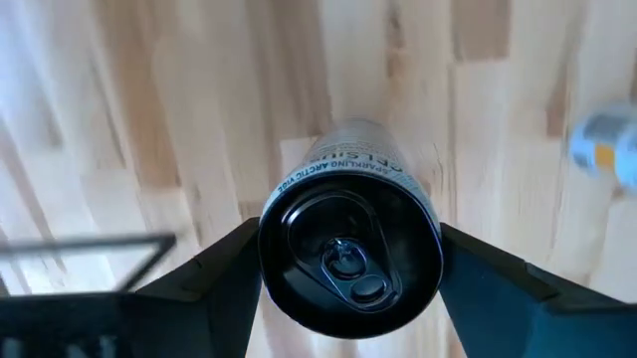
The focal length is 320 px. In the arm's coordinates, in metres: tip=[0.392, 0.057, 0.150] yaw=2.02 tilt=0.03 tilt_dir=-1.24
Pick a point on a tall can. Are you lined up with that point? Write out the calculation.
Tall can: at (350, 236)
Going straight down, the gripper lands at: (356, 233)
Gap right in the image ≈ -0.004 m
Gap up in the image ≈ 0.008 m
Image right, in the arm's axes = (cos(yaw), sin(yaw)) = (cos(2.02), sin(2.02)) = (-0.434, 0.901)
Image up, in the arm's axes = (-sin(yaw), cos(yaw)) = (-0.901, -0.434)
Move = gap right · image right + gap up · image up = -0.004 · (-0.434, 0.901) + 0.008 · (-0.901, -0.434) = (-0.005, -0.007) m
New position = tip + move = (0.392, 0.057) + (-0.005, -0.007) = (0.387, 0.050) m
Length of the move = √((-0.005)² + (-0.007)²) = 0.009 m
Lined up (within 0.02 m)? 0.009 < 0.02, so yes
